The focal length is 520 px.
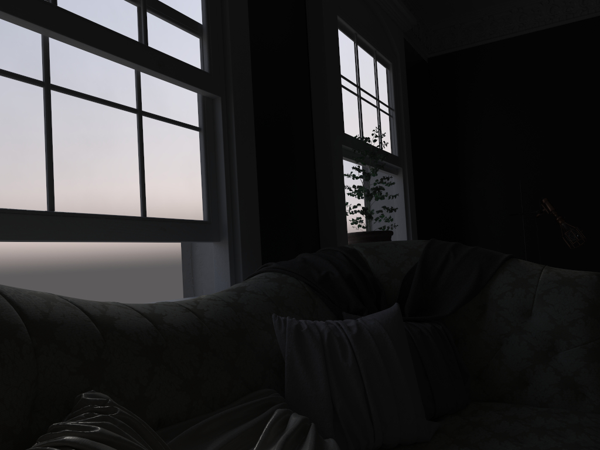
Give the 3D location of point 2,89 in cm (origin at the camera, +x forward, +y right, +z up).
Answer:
(170, -97, 47)

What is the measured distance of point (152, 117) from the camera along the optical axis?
227cm

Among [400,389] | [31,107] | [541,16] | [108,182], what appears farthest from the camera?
[541,16]

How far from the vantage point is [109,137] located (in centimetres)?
206

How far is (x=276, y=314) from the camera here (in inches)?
73.3

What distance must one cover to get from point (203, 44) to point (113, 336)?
1753mm

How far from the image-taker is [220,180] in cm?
258

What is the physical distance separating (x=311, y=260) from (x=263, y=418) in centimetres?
97

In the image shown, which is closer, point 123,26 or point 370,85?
point 123,26

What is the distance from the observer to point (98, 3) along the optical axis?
1995 mm

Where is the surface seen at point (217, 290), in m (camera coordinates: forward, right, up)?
(2.58, -0.41, -0.27)

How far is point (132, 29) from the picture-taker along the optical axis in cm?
214

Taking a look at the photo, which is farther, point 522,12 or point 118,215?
point 522,12

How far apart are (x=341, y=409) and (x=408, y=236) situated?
3.61m

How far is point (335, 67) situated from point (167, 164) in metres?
1.87

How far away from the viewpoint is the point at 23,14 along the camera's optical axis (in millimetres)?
1693

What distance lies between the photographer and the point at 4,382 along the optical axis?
90 cm

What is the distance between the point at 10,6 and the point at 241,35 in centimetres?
127

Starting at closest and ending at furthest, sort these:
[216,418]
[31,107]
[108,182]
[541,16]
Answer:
1. [216,418]
2. [31,107]
3. [108,182]
4. [541,16]

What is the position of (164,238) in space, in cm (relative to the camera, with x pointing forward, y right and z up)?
(225, -58, -1)

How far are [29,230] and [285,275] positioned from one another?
939mm

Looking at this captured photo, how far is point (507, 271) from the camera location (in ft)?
7.49

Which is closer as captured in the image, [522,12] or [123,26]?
[123,26]
